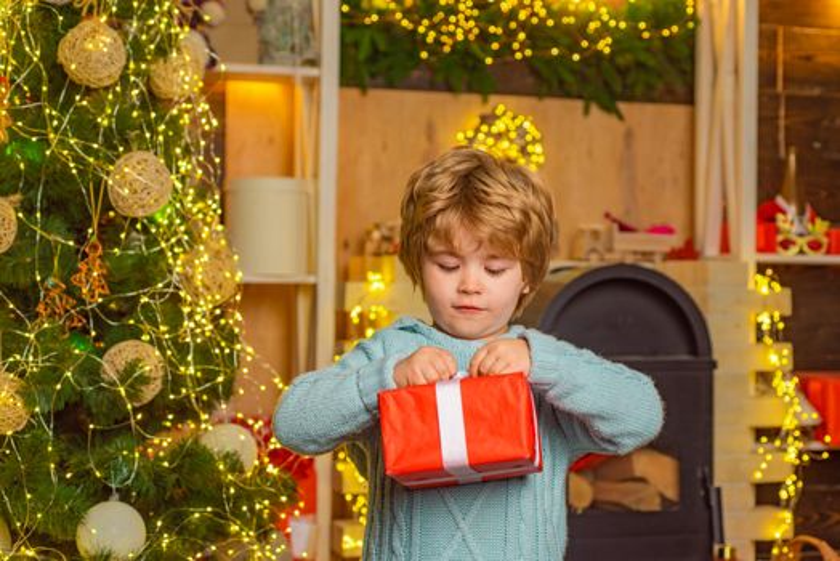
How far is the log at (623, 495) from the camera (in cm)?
372.7
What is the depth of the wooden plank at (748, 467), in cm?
395.9
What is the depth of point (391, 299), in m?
3.766
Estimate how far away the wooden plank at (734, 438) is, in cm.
395.9
